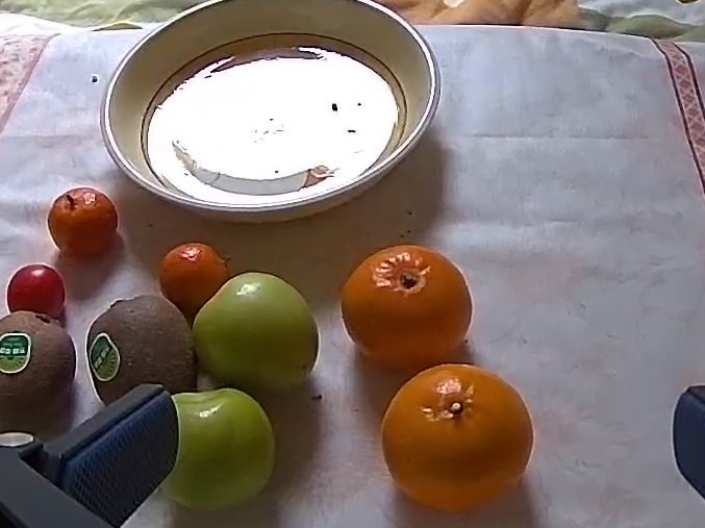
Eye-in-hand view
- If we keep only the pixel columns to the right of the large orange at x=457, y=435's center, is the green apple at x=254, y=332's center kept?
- no
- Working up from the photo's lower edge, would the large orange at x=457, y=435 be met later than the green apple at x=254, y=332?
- no
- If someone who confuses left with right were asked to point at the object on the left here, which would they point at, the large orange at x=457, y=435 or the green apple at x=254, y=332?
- the large orange
